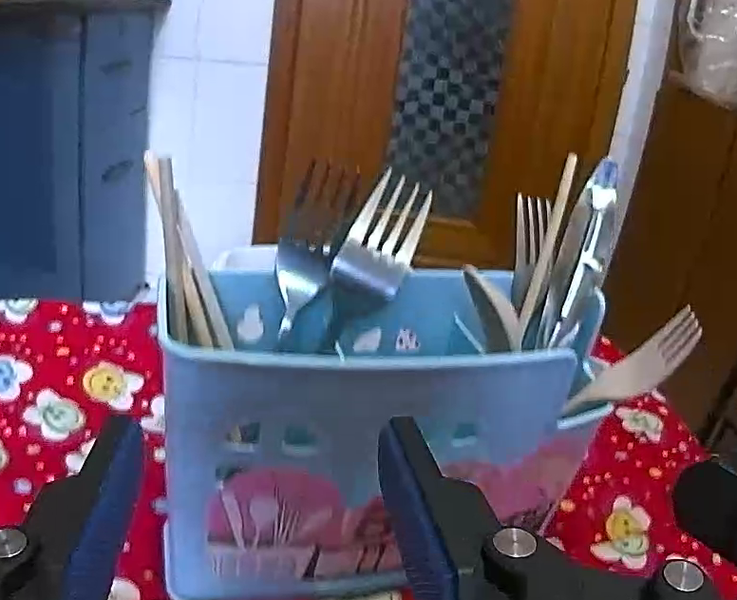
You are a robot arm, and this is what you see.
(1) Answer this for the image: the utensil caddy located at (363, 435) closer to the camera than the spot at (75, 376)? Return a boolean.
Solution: true
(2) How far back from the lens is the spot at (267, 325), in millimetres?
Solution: 233 millimetres
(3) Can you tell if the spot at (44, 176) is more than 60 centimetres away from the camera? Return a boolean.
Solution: true
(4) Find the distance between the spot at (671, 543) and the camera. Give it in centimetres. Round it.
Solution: 28 centimetres
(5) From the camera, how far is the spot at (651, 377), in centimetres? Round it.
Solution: 24 centimetres
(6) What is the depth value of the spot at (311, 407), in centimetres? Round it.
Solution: 18 centimetres
